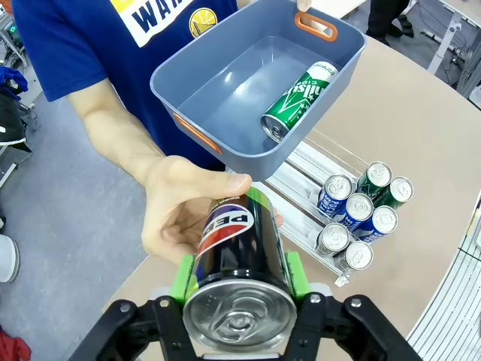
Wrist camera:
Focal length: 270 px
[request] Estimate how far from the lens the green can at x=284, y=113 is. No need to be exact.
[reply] ~32 centimeters
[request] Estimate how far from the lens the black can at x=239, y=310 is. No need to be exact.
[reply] ~10 centimeters
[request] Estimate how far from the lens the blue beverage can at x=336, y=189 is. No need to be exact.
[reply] ~47 centimeters
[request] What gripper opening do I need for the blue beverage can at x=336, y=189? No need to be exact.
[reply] ~5 centimeters
